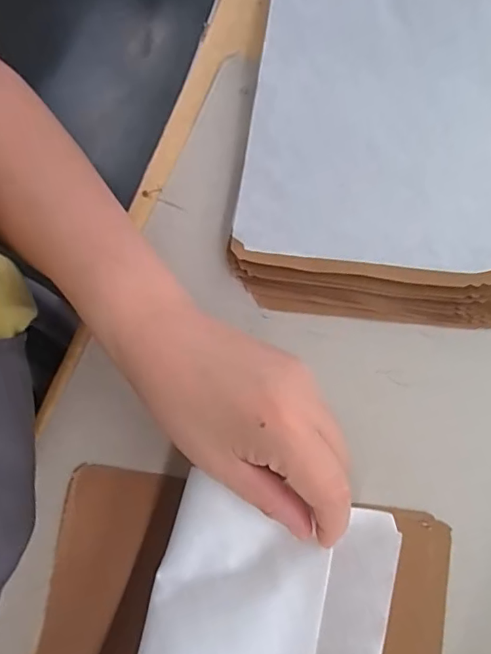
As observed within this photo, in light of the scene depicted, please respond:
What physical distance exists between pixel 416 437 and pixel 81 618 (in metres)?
0.225

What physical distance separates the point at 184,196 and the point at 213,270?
0.176ft

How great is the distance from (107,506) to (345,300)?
18.8cm

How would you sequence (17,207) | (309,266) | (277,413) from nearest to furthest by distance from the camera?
(277,413) → (17,207) → (309,266)

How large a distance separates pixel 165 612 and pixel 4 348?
0.150 meters

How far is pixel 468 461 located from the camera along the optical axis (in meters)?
0.299

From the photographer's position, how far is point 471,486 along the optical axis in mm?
295

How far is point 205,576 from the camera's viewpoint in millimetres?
247

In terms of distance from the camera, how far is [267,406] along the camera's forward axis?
0.209 metres

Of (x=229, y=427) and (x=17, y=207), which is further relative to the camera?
(x=17, y=207)

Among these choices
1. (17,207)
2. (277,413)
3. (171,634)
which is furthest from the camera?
(17,207)

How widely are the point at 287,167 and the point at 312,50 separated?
8.0 centimetres

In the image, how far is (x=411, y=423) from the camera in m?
0.309

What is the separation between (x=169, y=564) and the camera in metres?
0.251

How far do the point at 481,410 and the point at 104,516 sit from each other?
0.240 metres

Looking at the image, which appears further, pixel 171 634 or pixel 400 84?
pixel 400 84

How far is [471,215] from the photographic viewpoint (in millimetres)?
306

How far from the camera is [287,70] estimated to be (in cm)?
33.6

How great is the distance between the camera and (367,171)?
1.042ft

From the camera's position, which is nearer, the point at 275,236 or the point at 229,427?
the point at 229,427

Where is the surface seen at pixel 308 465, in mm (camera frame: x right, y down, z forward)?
(27, 60, 209)

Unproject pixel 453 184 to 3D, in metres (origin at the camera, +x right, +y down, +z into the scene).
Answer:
(0.133, -0.090, 0.316)

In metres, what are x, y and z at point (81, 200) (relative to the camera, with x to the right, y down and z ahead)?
(-0.083, -0.064, 0.276)
